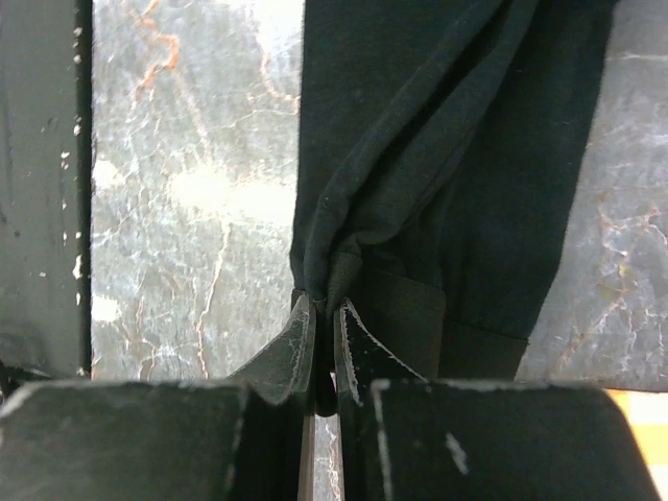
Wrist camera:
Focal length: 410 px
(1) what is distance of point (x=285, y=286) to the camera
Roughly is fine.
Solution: 20 cm
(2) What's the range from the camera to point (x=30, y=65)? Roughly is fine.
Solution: 19 cm
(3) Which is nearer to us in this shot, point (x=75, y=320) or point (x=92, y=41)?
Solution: point (x=92, y=41)
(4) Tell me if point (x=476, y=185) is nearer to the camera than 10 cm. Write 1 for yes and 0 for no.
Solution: 0
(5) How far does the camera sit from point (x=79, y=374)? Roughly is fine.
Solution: 23 cm
